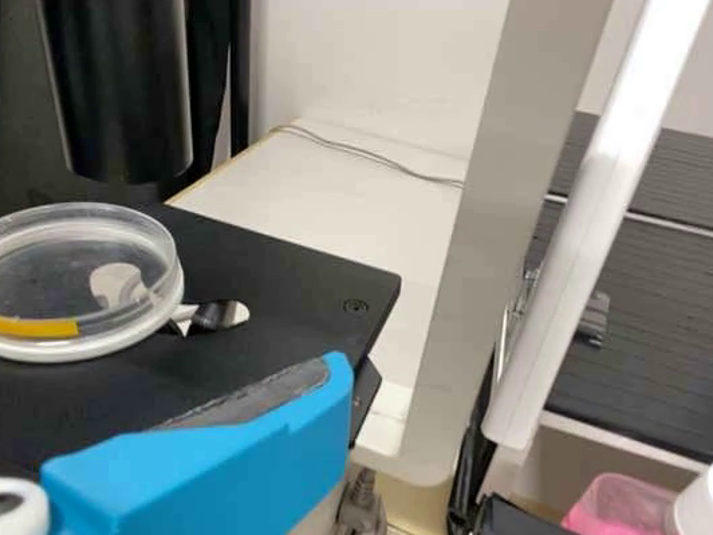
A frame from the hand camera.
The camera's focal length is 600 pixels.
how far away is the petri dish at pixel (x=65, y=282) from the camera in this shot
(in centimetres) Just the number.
26.5
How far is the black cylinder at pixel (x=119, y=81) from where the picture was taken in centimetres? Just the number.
19.4
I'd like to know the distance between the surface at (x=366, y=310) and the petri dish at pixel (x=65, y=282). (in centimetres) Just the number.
13.7
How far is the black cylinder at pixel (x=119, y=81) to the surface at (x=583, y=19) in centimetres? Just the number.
13.7
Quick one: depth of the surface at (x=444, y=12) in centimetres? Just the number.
80.9
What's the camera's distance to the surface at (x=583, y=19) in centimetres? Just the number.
14.2
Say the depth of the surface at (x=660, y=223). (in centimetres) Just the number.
50.2
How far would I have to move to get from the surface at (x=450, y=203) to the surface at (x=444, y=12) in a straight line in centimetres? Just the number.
25.2
